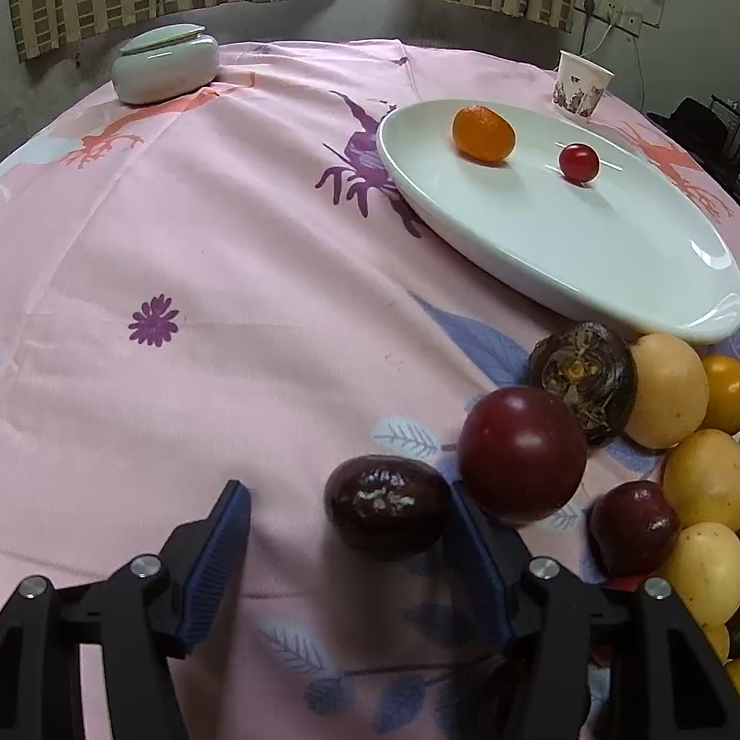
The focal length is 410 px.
If the arm must stay on the far side of the pale lidded jar from the dark wrinkled fruit at (387, 501), which side of the pale lidded jar should it be on, right or left?
A. right
B. left
B
Which side of the cherry-red fruit at (580, 161) is the inner side, facing the pale lidded jar, in the image, right or left?
A. left
B. right
A
Moving straight at a fixed speed, which of the dark wrinkled fruit at (387, 501) or the small orange at (482, 134) would take the camera more seconds to touch?
A. the small orange
B. the dark wrinkled fruit
A
Would a line sliding down from the top of the photo reach the round dark-red fruit at (522, 451) before the cherry-red fruit at (580, 161)?
A. no
B. yes
A
Someone meant to say 'the right one' of the paper cup and the dark wrinkled fruit at (387, 501), as the camera sees them, but said 'the left one' by mistake. Which did they intend, the dark wrinkled fruit at (387, 501) or the paper cup?
A. the paper cup
B. the dark wrinkled fruit
A
Pushing the small orange at (482, 134) from its right side in the image, would it travel toward the middle or the edge of the photo?
A. the edge
B. the middle
B
